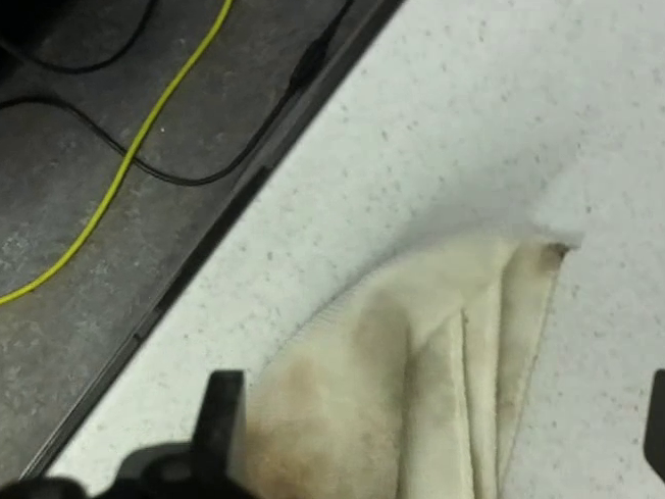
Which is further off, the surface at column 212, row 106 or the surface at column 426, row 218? the surface at column 212, row 106
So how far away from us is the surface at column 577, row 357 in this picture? about 32.2 centimetres
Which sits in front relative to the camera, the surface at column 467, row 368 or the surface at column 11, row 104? the surface at column 467, row 368
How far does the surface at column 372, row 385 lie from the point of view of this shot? about 30.4 centimetres
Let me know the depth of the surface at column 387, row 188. about 30.1 centimetres
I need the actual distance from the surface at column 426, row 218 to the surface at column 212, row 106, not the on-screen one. about 89.8 centimetres
